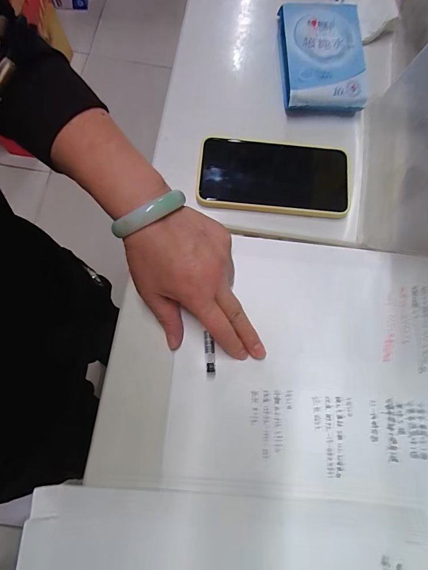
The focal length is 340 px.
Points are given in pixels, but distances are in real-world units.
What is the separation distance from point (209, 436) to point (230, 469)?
1.23 inches

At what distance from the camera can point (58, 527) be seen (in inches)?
11.06

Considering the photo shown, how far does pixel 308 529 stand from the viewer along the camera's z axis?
11.07 inches

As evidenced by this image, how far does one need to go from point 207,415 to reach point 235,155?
0.852 feet

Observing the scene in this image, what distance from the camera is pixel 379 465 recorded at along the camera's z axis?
0.29 meters

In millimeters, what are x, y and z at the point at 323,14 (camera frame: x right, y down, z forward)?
(122, -303, 364)

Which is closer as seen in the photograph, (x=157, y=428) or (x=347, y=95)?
(x=157, y=428)

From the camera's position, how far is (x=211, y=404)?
30.5 cm

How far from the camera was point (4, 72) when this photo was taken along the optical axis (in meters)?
0.24

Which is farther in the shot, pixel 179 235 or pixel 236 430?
pixel 236 430

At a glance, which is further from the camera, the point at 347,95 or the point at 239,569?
the point at 347,95

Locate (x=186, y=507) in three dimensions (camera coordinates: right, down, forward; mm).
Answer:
(-22, 185, 285)

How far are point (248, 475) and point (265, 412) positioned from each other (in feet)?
0.17

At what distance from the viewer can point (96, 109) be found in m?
0.27

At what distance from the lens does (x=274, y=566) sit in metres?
0.28

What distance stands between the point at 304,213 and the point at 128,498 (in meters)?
0.30

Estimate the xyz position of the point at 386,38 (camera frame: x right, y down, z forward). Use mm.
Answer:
(210, -301, 396)

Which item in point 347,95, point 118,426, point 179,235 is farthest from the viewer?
point 347,95

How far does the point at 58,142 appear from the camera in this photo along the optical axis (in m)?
0.26

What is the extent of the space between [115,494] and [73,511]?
3.6 cm

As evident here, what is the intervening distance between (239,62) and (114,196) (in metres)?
0.26

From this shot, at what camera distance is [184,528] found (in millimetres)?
284

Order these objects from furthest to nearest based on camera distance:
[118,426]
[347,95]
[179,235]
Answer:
[347,95], [118,426], [179,235]
